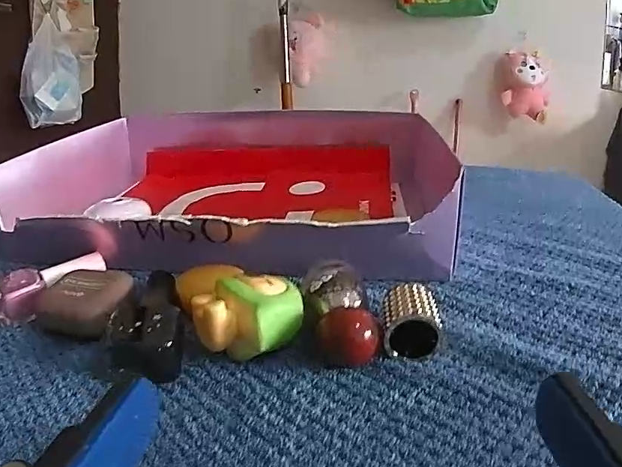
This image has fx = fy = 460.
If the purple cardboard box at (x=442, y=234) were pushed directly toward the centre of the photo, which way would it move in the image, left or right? Left.
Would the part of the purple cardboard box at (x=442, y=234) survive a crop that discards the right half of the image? No.
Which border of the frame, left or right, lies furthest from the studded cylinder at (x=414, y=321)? Left.
